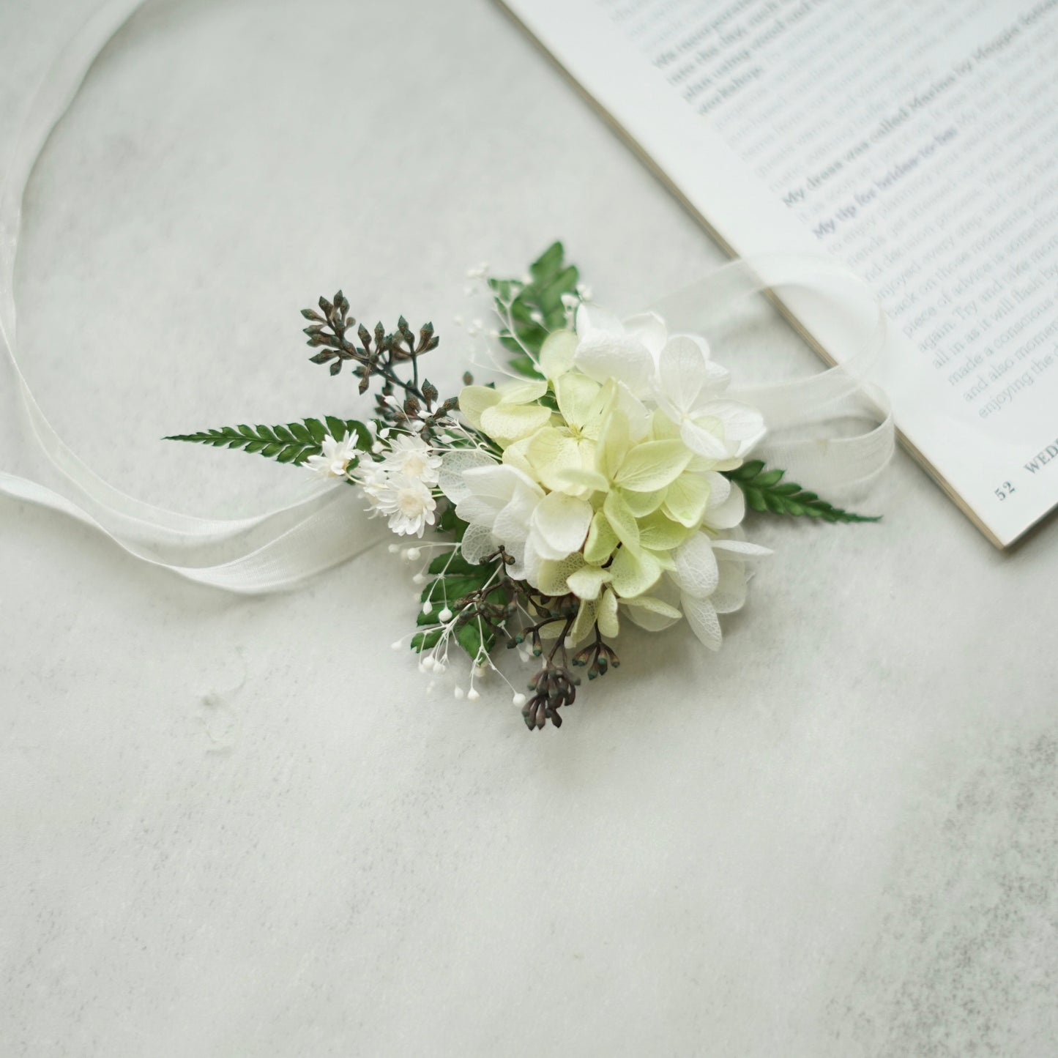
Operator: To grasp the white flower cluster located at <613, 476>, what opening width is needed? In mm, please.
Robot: 64
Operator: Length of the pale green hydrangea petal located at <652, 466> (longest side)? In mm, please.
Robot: 16
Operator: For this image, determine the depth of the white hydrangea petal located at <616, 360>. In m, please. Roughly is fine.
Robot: 0.25
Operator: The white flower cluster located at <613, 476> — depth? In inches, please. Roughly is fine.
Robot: 10
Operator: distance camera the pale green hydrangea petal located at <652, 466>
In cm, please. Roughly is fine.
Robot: 25
